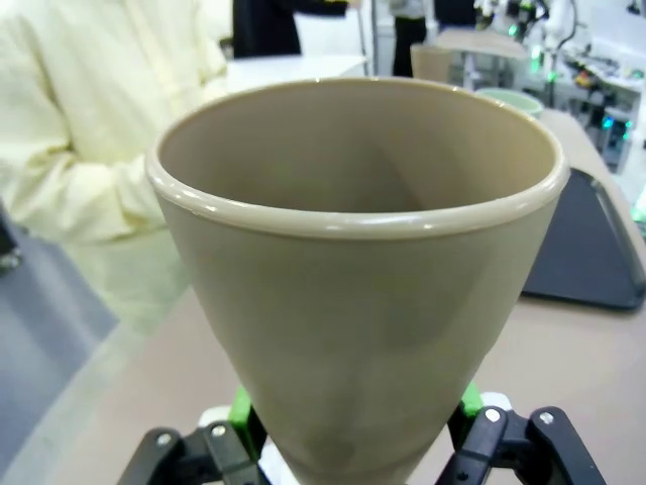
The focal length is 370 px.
distance camera to the spot at pixel (61, 147)	42.7 cm.
depth reading for the spot at pixel (594, 199)	48.2 cm.
the spot at pixel (60, 274) or the spot at pixel (631, 270) farther away	The spot at pixel (60, 274).
